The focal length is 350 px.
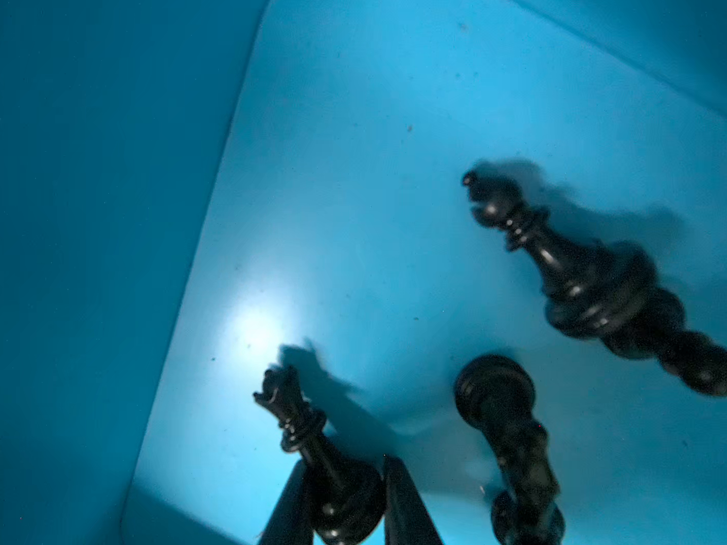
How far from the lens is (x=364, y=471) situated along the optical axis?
0.288 feet

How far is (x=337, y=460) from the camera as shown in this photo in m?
0.08

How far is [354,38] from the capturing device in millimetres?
67

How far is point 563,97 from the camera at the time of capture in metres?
0.07

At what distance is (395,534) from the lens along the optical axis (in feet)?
0.23

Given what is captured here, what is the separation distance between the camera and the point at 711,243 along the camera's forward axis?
7.4 centimetres

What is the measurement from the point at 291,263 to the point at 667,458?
0.10m

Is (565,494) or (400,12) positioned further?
(565,494)

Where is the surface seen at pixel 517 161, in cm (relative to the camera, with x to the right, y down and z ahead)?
(3.1, -2.1, 7.1)

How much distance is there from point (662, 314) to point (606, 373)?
0.063ft

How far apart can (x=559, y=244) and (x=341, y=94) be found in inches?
1.94

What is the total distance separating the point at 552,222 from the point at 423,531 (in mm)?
63

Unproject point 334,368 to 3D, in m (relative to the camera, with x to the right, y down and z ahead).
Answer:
(-0.007, 0.023, 0.087)

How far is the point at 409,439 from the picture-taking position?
9.2 cm

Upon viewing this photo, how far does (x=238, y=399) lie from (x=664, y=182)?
10.6 cm

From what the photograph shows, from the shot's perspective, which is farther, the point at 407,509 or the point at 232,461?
the point at 232,461

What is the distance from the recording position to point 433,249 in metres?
0.08

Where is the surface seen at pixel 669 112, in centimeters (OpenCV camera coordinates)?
(5.6, -2.8, 6.7)

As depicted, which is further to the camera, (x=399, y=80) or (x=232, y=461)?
(x=232, y=461)

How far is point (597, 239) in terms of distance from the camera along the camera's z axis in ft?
0.22

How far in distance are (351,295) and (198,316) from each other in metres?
0.04
